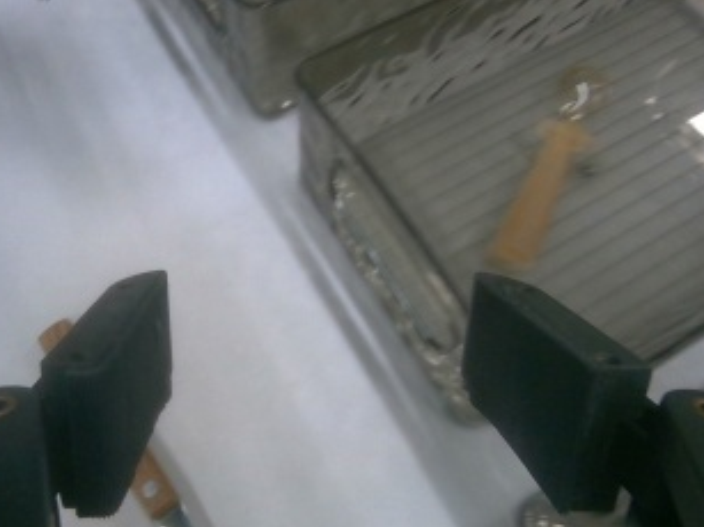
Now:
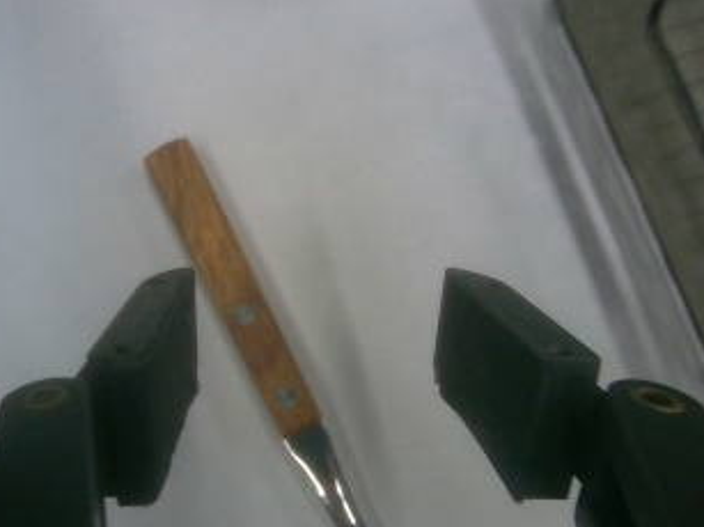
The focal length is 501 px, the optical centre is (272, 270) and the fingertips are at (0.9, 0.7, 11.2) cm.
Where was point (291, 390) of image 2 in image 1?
[154, 483]
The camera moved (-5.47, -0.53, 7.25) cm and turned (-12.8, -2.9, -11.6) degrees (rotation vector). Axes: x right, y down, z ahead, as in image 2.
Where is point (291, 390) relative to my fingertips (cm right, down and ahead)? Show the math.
In image 1: (154, 483)
Lens distortion: small
Corrected for the turn = (154, 483) rotated by (12.8, 2.9, 11.6) degrees = (160, 337)
Disparity in x = 160 - 291 = -131 px
Pixels from centre = 160 - 272 = -112 px
Depth = (focal length * move right - pixels from centre * move ahead) / disparity = (501 * (-5.47) - (-112) * 7.25) / (-131) = (-2740.47 - (-812)) / (-131) = -1928.47 / (-131) = 14.7 cm
Right of the camera = (x - centre x) * depth / focal length = (291 - 272) * 14.7 / 501 = 0.6 cm
Down from the camera = (y - centre y) * depth / focal length = (390 - 270) * 14.7 / 501 = 3.5 cm
From the fingertips = (right, down, depth) - fingertips = (0.6, 3.5, 14.7) - (0.9, 0.7, 11.2) = (-0.3, 2.8, 3.5) cm
If I closed now, would that point be between the fingertips? no
